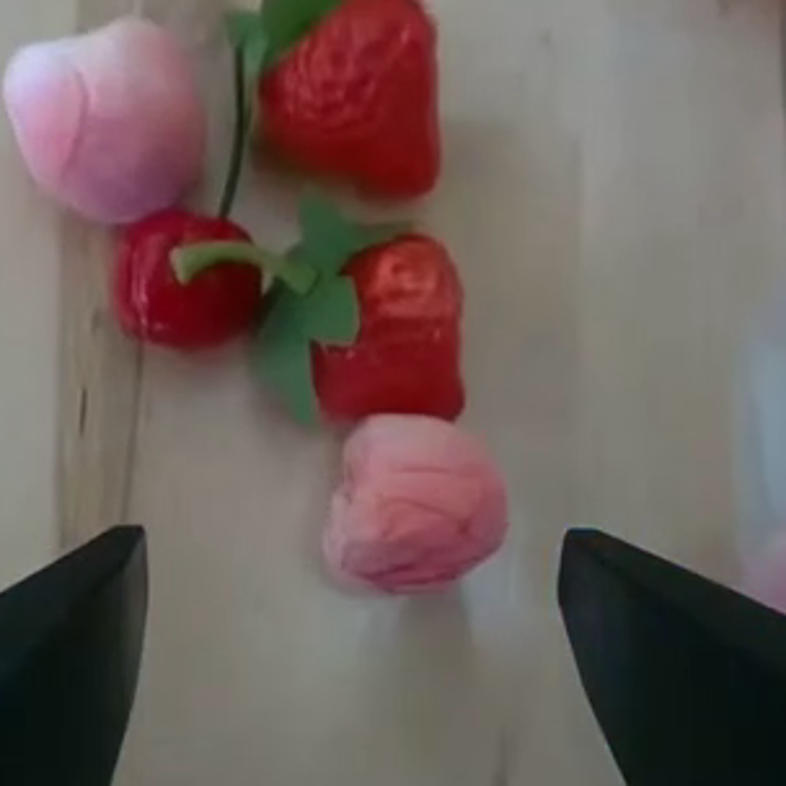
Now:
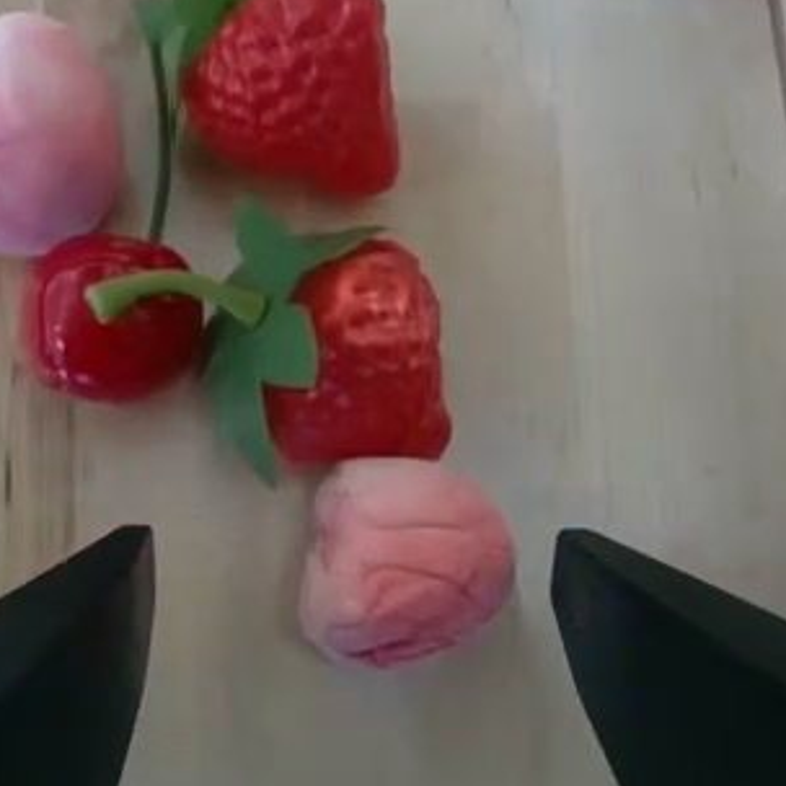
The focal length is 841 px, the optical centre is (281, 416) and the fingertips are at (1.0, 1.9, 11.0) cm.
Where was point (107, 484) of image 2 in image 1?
[166, 422]
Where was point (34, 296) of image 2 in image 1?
[123, 255]
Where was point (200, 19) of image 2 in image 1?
[281, 35]
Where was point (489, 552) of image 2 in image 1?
[487, 497]
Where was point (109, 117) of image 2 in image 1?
[197, 111]
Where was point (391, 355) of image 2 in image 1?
[419, 327]
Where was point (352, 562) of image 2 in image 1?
[371, 496]
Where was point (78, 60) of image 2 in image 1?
[176, 62]
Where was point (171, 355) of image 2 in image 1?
[233, 314]
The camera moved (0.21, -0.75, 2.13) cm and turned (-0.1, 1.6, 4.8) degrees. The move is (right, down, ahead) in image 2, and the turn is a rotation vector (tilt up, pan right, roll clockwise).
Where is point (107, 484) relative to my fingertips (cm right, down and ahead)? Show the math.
Match in image 1: (166, 422)
Lens distortion: small
Corrected for the turn = (166, 422) rotated by (0.1, -1.6, -4.8) degrees = (143, 431)
Shift in y = 431 - 484 = -53 px
Pixels from centre = 431 - 416 = 15 px
Depth = (focal length * move down - pixels from centre * move ahead) / shift = (841 * (-0.75) - 15 * 2.13) / (-53) = (-630.75 - 31.95) / (-53) = -662.7 / (-53) = 12.5 cm
Right of the camera = (x - centre x) * depth / focal length = (107 - 281) * 12.5 / 841 = -2.6 cm
Down from the camera = (y - centre y) * depth / focal length = (484 - 416) * 12.5 / 841 = 1.0 cm
From the fingertips = (right, down, depth) - fingertips = (-2.6, 1.0, 12.5) - (1.0, 1.9, 11.0) = (-3.6, -0.9, 1.5) cm
Between the fingers? no
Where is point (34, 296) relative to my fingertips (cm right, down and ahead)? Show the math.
Match in image 1: (123, 255)
Lens distortion: small
Corrected for the turn = (123, 255) rotated by (0.1, -1.6, -4.8) degrees = (85, 267)
Shift in x = 85 - 34 = 51 px
Pixels from centre = 85 - 281 = -196 px
Depth = (focal length * move right - pixels from centre * move ahead) / shift = (841 * 0.21 - (-196) * 2.13) / 51 = (176.61 - (-417.48)) / 51 = 594.09 / 51 = 11.6 cm
Right of the camera = (x - centre x) * depth / focal length = (34 - 281) * 11.6 / 841 = -3.4 cm
Down from the camera = (y - centre y) * depth / focal length = (296 - 416) * 11.6 / 841 = -1.7 cm
From the fingertips = (right, down, depth) - fingertips = (-3.4, -1.7, 11.6) - (1.0, 1.9, 11.0) = (-4.4, -3.6, 0.6) cm
Between the fingers? no
